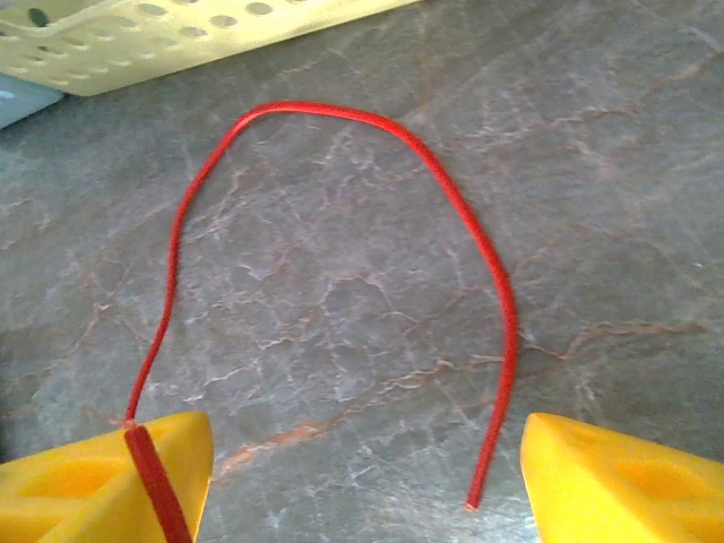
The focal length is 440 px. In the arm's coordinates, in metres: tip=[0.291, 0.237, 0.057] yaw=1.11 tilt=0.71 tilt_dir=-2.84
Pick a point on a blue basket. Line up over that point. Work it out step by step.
Blue basket: at (24, 98)
Where the gripper would land: (439, 393)
Error right in the image ≈ -0.204 m
Error up in the image ≈ 0.123 m
Image right, in the arm's axes = (cos(yaw), sin(yaw)) = (cos(1.11), sin(1.11)) = (0.445, 0.896)
Image up, in the arm's axes = (-sin(yaw), cos(yaw)) = (-0.896, 0.445)
Move = error right × image right + error up × image up = -0.204 × (0.445, 0.896) + 0.123 × (-0.896, 0.445) = (-0.201, -0.128) m
Target = tip + move = (0.291, 0.237) + (-0.201, -0.128) = (0.090, 0.109) m
Length of the move = √((-0.201)² + (-0.128)²) = 0.238 m
Lined up before the move (within 0.02 m)? 0.238 ≥ 0.02, so no
